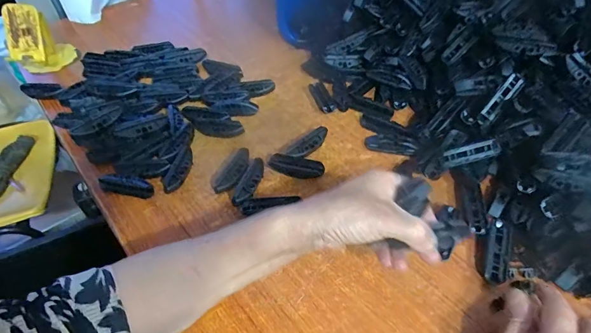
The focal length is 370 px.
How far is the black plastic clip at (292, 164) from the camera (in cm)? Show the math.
Endpoints: (267, 161), (324, 172)
Physical size ≈ 7.4 cm
Size in the image = √((324 - 267)² + (172 - 161)²) = 58 px
Depth = focal length × physical size / size in the image = 370 × 7.4 / 58 = 47.2 cm
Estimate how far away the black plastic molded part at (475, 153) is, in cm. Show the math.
Endpoints: (443, 161), (500, 145)
Physical size ≈ 7.1 cm
Size in the image = √((500 - 443)² + (161 - 145)²) = 59 px
Depth = focal length × physical size / size in the image = 370 × 7.1 / 59 = 44.5 cm
